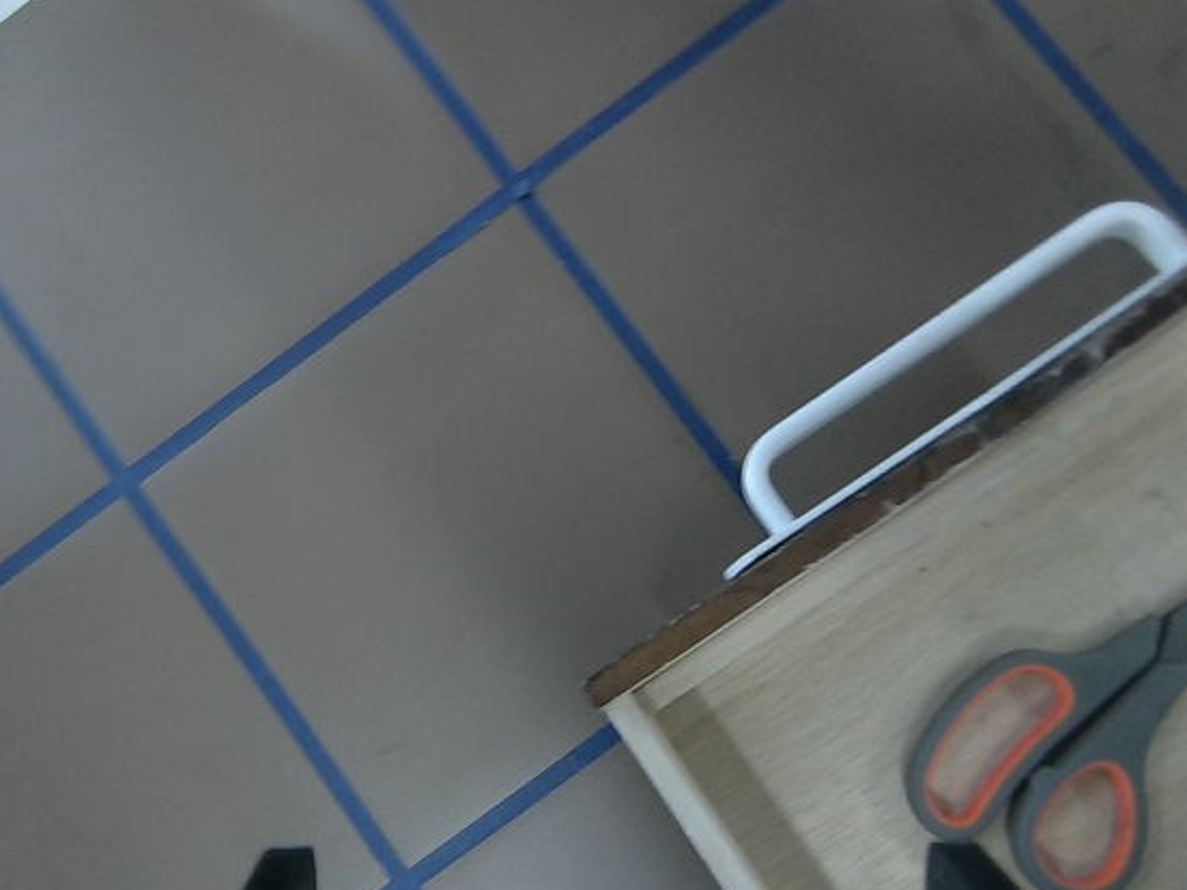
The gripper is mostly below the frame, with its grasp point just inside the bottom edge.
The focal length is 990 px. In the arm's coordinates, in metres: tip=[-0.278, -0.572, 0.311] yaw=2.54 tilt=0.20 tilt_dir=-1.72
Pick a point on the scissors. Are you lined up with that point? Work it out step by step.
Scissors: at (1044, 731)
Going straight down, the gripper lands at: (620, 728)
Gap right in the picture: about 0.143 m
Gap up in the picture: about -0.006 m
Picture right, in the arm's axes = (cos(yaw), sin(yaw)) = (cos(2.54), sin(2.54)) = (-0.824, 0.566)
Picture up, in the arm's axes = (-sin(yaw), cos(yaw)) = (-0.566, -0.824)
Move = gap right * picture right + gap up * picture up = 0.143 * (-0.824, 0.566) + (-0.006) * (-0.566, -0.824) = (-0.114, 0.086) m
New position = tip + move = (-0.278, -0.572) + (-0.114, 0.086) = (-0.392, -0.486) m
Distance to move = sqrt((-0.114)^2 + 0.086^2) = 0.143 m
Lined up (within 0.02 m)? 0.143 >= 0.02, so no
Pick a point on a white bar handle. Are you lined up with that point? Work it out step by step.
White bar handle: at (1130, 222)
Going straight down, the gripper lands at: (620, 728)
Gap right in the picture: about 0.171 m
Gap up in the picture: about 0.162 m
Picture right, in the arm's axes = (cos(yaw), sin(yaw)) = (cos(2.54), sin(2.54)) = (-0.824, 0.566)
Picture up, in the arm's axes = (-sin(yaw), cos(yaw)) = (-0.566, -0.824)
Move = gap right * picture right + gap up * picture up = 0.171 * (-0.824, 0.566) + 0.162 * (-0.566, -0.824) = (-0.233, -0.037) m
New position = tip + move = (-0.278, -0.572) + (-0.233, -0.037) = (-0.511, -0.609) m
Distance to move = sqrt((-0.233)^2 + (-0.037)^2) = 0.236 m
Lined up (within 0.02 m)? 0.236 >= 0.02, so no
